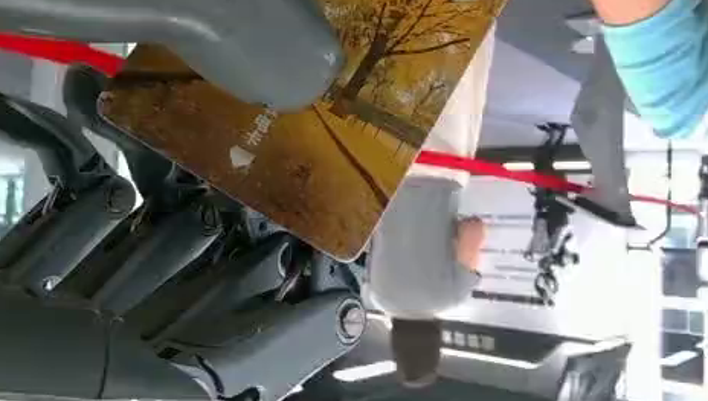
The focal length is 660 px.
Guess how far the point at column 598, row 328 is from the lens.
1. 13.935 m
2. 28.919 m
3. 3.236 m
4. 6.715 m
4
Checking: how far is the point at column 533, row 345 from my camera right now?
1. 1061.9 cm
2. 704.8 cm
2
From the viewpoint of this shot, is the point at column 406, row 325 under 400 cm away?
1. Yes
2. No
1
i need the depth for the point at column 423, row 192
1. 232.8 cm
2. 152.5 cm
1
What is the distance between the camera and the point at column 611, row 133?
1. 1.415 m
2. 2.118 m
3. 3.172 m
3
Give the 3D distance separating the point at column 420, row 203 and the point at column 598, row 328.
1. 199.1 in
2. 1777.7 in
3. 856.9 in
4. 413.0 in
1
